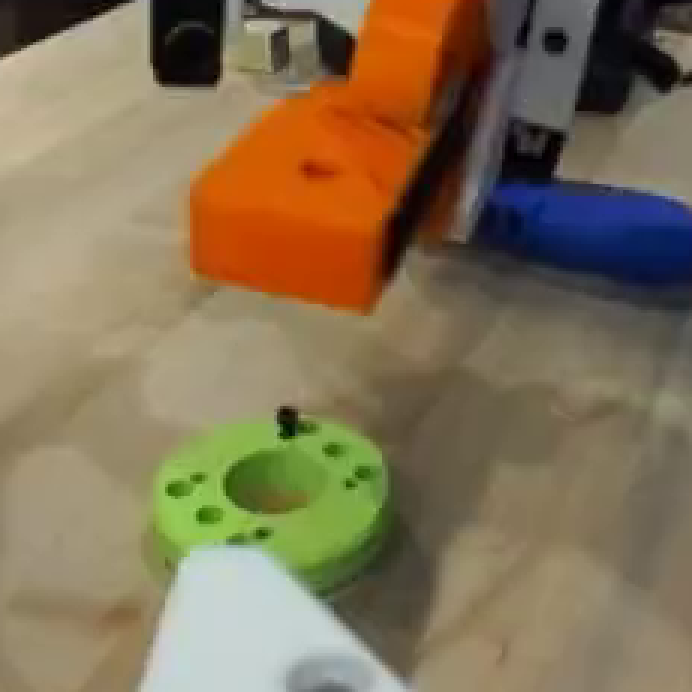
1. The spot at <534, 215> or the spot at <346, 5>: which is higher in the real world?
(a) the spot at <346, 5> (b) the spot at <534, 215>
a
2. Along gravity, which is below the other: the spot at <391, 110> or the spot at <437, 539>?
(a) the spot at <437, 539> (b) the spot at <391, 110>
a
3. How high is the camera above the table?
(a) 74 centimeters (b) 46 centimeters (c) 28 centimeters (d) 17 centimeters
c
